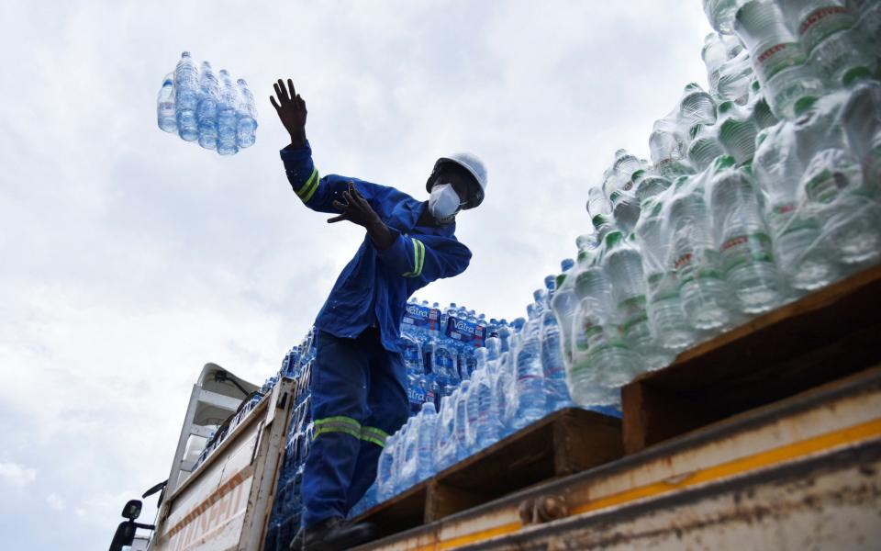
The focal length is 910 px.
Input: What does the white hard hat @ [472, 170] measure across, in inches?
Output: 9.8
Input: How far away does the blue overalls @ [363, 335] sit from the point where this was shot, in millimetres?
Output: 3632
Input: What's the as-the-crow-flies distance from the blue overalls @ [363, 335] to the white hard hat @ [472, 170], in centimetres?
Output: 93.3
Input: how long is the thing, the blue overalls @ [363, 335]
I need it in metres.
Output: 1.306
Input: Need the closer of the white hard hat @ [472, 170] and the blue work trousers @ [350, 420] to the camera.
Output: blue work trousers
